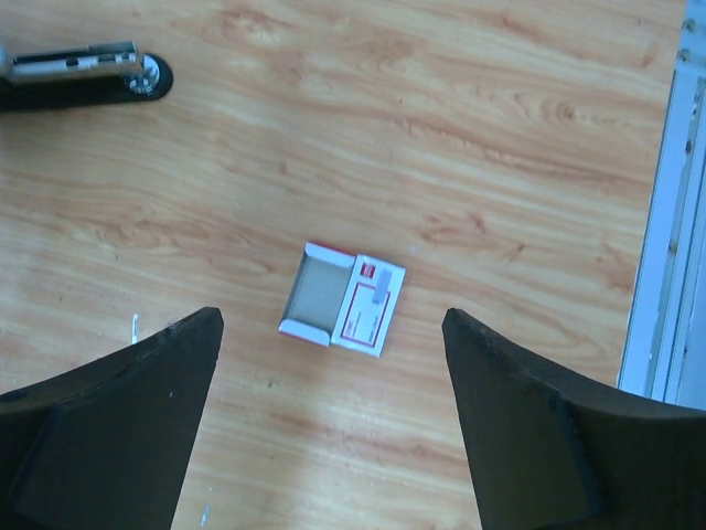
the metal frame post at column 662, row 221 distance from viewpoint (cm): 37.2
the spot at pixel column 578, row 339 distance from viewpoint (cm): 34.3
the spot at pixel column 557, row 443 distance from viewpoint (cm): 7.0
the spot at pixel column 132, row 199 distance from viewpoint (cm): 32.5
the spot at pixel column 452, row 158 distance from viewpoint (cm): 34.7
